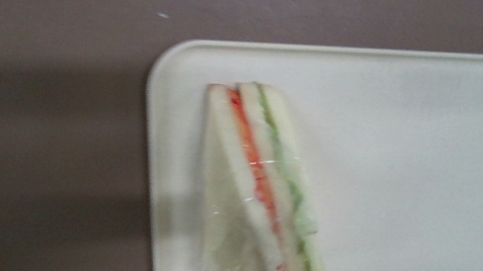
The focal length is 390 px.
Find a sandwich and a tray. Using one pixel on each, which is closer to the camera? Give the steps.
Sandwich: pixel (258, 203), depth ≈ 24.7 cm
Tray: pixel (437, 161), depth ≈ 31.6 cm
Compare the depths: 24.7 < 31.6
Answer: sandwich
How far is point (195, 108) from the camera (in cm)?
26.4
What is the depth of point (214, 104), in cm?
26.2
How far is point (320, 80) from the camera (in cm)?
27.8
